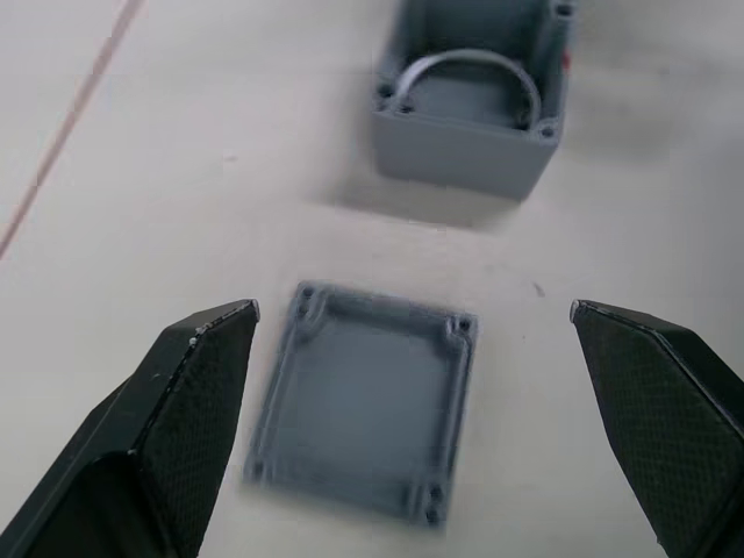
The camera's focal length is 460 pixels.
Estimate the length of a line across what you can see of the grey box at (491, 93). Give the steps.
Real size ≈ 7.2 cm
Edges: (378, 81), (564, 101)
Size in the image = √((564 − 378)² + (101 − 81)²) = 187 px
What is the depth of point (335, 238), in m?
0.20
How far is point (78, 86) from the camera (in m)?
0.23
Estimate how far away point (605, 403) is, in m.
0.09
